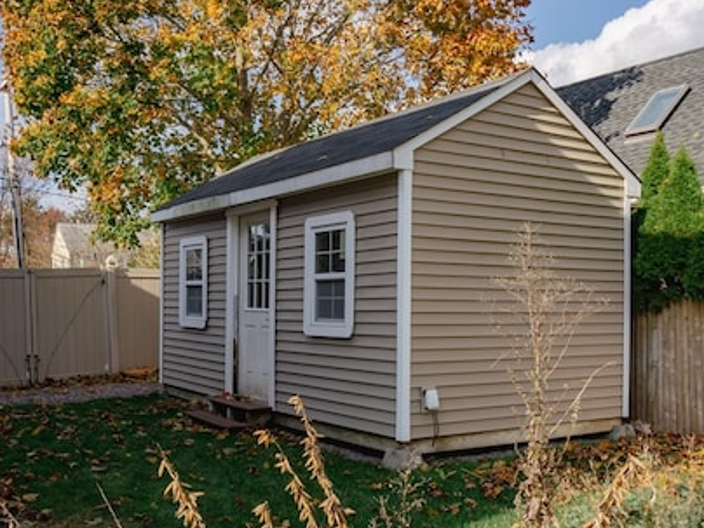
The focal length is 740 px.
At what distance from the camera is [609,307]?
854 centimetres

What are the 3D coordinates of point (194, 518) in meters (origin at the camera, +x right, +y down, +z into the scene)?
(-0.46, 0.74, 2.13)

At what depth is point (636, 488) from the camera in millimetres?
3819

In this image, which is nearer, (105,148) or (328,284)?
(328,284)

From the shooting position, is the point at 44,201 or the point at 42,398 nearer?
the point at 42,398

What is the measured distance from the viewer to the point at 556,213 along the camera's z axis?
8.10m

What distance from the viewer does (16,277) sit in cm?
1280

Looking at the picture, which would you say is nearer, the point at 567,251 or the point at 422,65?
the point at 567,251

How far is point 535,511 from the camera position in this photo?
221 cm

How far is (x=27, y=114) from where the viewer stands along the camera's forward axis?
13908mm

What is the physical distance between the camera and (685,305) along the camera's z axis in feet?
27.8

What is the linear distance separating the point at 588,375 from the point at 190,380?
5631mm

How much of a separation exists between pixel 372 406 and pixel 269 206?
2.95m

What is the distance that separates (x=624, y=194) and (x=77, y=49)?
10024mm

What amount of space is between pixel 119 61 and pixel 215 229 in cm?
547

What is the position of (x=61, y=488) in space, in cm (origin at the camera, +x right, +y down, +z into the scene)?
(-237, 183, 592)

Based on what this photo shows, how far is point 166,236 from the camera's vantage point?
11.8 m

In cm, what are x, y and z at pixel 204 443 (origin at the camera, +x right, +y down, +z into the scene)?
(-158, 192, 783)

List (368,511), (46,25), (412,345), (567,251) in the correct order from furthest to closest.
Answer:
1. (46,25)
2. (567,251)
3. (412,345)
4. (368,511)

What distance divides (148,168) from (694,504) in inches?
501

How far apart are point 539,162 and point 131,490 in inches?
204

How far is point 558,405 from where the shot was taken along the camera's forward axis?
26.1ft

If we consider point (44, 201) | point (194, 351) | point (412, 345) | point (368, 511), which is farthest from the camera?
point (44, 201)
